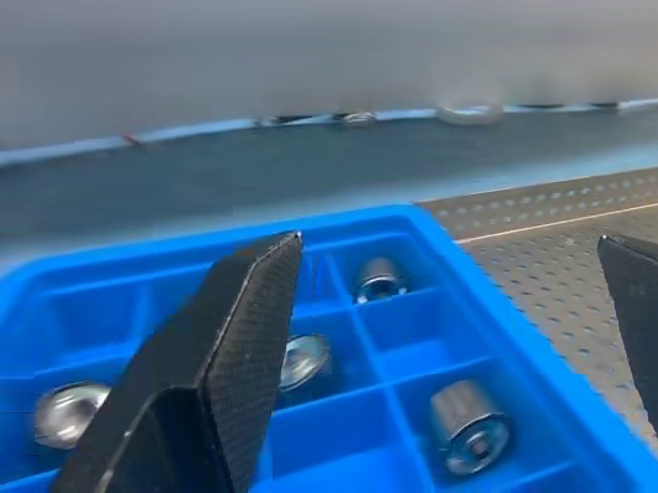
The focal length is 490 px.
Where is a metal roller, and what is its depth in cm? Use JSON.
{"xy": [472, 431], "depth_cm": 19.6}
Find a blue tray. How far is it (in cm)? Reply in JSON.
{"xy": [73, 314], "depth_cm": 25.1}
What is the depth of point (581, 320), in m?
0.294
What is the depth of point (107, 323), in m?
0.260
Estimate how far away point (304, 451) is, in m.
0.197
